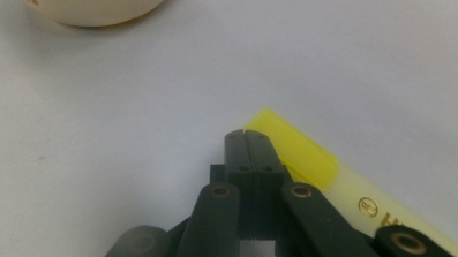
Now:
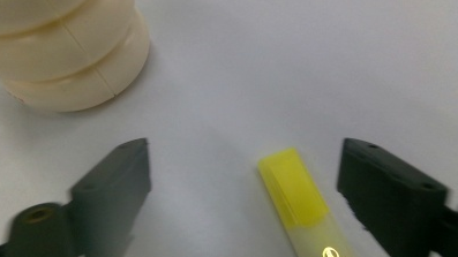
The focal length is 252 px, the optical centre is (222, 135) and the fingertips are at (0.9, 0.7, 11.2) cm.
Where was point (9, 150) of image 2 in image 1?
[15, 64]
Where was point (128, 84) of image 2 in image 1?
[160, 1]
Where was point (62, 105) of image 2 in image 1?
[86, 13]
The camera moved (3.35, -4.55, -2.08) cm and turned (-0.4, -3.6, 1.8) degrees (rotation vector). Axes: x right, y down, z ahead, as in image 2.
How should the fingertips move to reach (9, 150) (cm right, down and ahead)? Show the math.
Same point in image 1: (15, 64)
Lens distortion: small
With the camera's turn undone = (15, 64) rotated by (0.4, 3.6, -1.8) degrees = (38, 72)
Shift in y = 72 - 150 = -78 px
Pixels from centre = 72 - 135 = -63 px
Depth = (focal length · move down - pixels from centre · move ahead) / shift = (252 · (-4.55) - (-63) · (-2.08)) / (-78) = (-1146.6 - 131.04) / (-78) = -1277.64 / (-78) = 16.4 cm
Right of the camera = (x - centre x) · depth / focal length = (9 - 222) · 16.4 / 252 = -13.9 cm
Down from the camera = (y - centre y) · depth / focal length = (150 - 135) · 16.4 / 252 = 1.0 cm
From the fingertips = (right, down, depth) - fingertips = (-13.9, 1.0, 16.4) - (0.9, 0.7, 11.2) = (-14.8, 0.3, 5.2) cm
Would closing now pinch that exact spot? no
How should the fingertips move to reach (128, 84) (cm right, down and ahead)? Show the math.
Same point in image 1: (160, 1)
Lens distortion: small
With the camera's turn undone = (160, 1) rotated by (0.4, 3.6, -1.8) degrees = (172, 2)
Shift in y = 2 - 84 = -82 px
Pixels from centre = 2 - 135 = -133 px
Depth = (focal length · move down - pixels from centre · move ahead) / shift = (252 · (-4.55) - (-133) · (-2.08)) / (-82) = (-1146.6 - 276.64) / (-82) = -1423.24 / (-82) = 17.4 cm
Right of the camera = (x - centre x) · depth / focal length = (128 - 222) · 17.4 / 252 = -6.5 cm
Down from the camera = (y - centre y) · depth / focal length = (84 - 135) · 17.4 / 252 = -3.5 cm
From the fingertips = (right, down, depth) - fingertips = (-6.5, -3.5, 17.4) - (0.9, 0.7, 11.2) = (-7.4, -4.2, 6.2) cm
Would closing now pinch that exact spot? no
